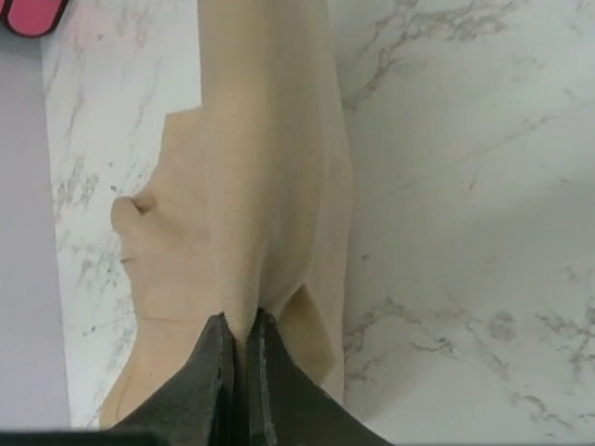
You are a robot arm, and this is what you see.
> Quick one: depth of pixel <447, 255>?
28.6 cm
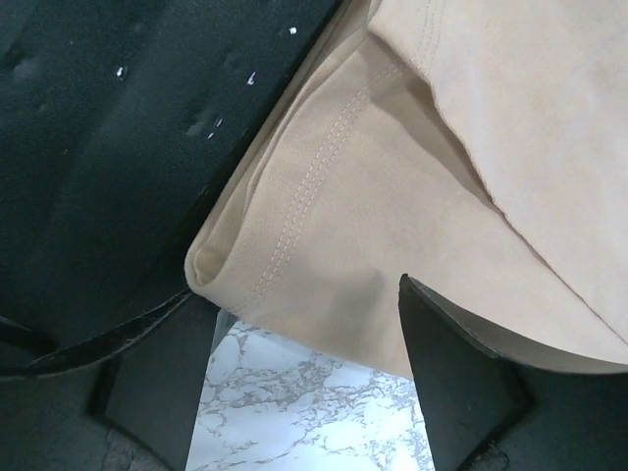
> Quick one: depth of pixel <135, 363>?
8.2 cm
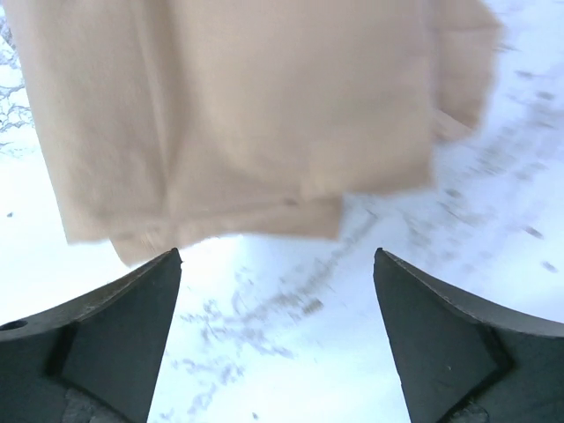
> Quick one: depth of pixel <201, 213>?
19.6 cm
